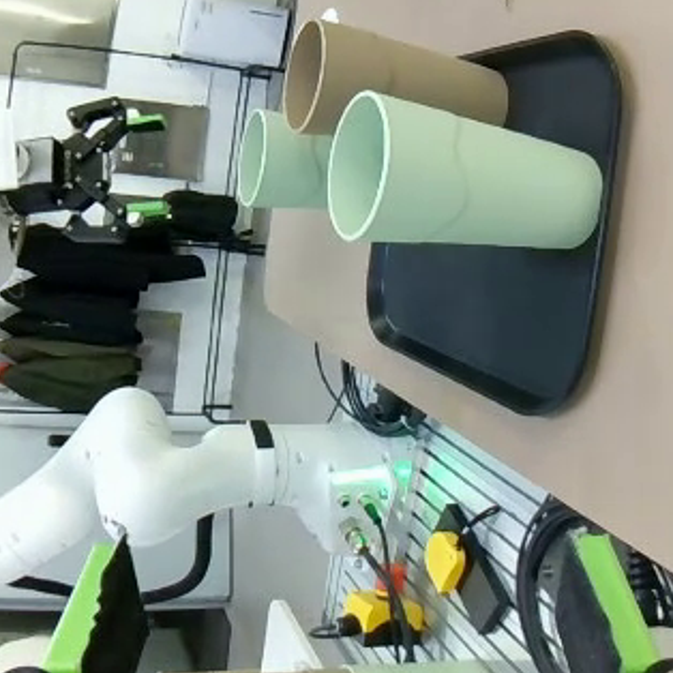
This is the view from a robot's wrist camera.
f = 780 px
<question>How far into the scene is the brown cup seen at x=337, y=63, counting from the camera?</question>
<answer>50.7 cm.</answer>
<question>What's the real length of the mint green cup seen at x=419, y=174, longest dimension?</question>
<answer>17.3 cm.</answer>
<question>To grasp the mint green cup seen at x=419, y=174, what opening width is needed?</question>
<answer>7.1 cm.</answer>
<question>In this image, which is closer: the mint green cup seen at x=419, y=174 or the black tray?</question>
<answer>The mint green cup.</answer>
